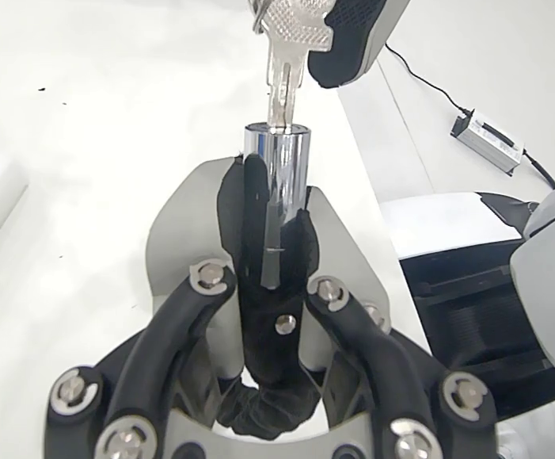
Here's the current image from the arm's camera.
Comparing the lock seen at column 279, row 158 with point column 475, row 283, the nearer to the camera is the lock seen at column 279, row 158.
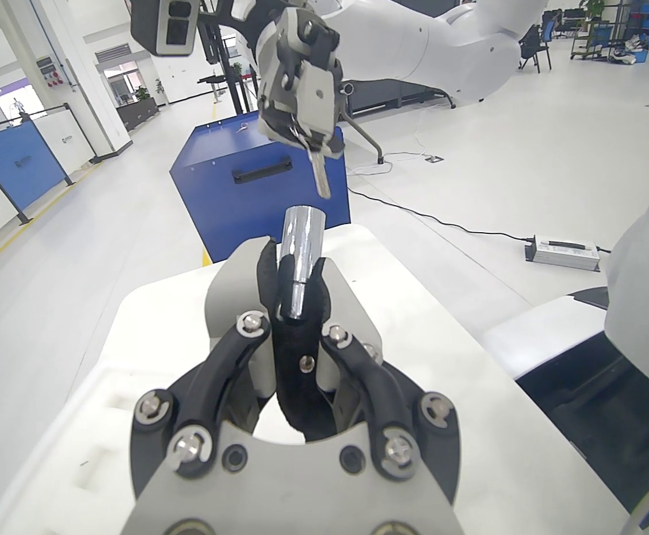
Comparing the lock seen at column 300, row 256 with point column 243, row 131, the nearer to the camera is the lock seen at column 300, row 256.
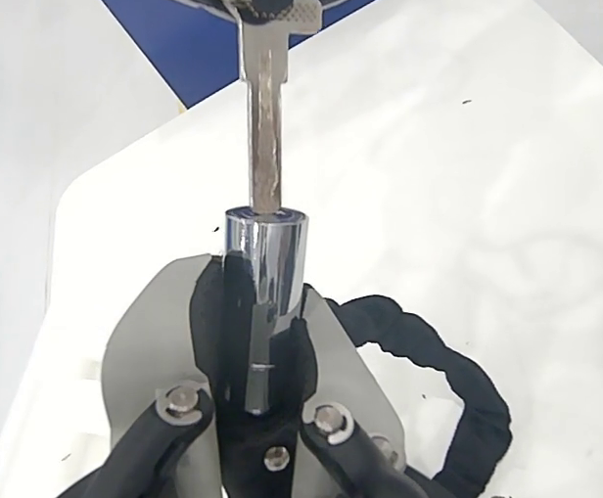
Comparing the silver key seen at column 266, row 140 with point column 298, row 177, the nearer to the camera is the silver key seen at column 266, row 140.
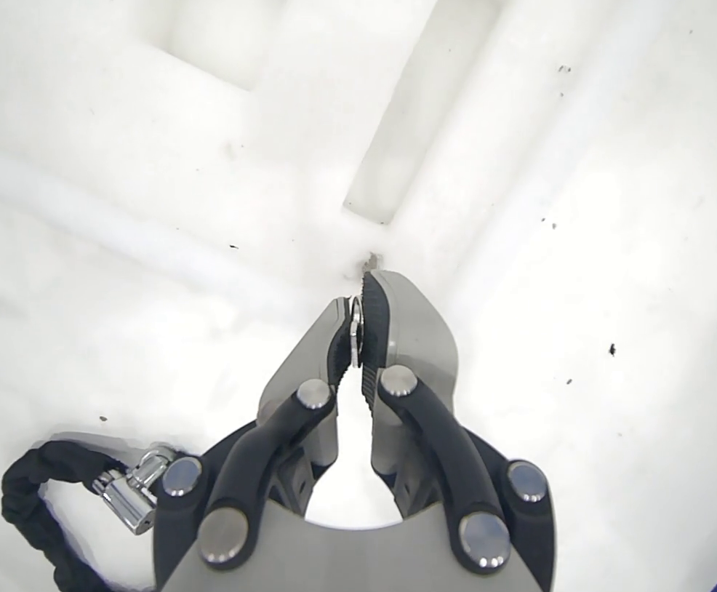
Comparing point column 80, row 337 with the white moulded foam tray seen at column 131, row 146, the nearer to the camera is the white moulded foam tray seen at column 131, row 146.
